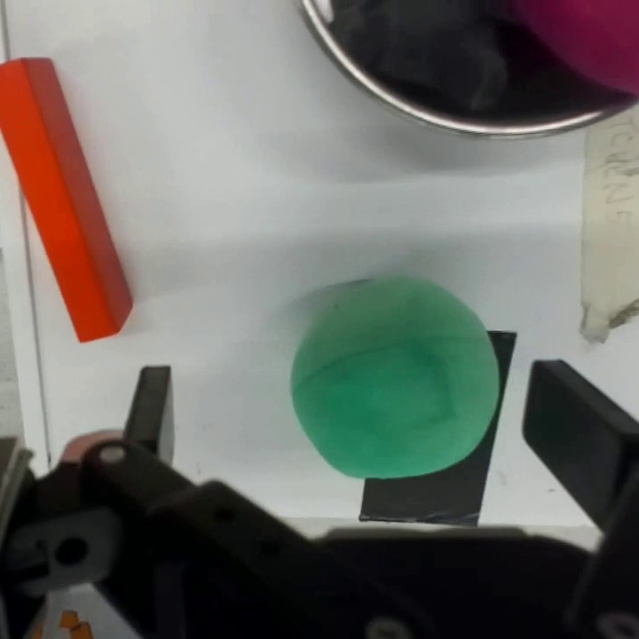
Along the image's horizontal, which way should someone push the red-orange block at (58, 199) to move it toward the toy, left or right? right
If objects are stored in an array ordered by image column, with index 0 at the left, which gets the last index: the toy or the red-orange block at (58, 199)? the toy
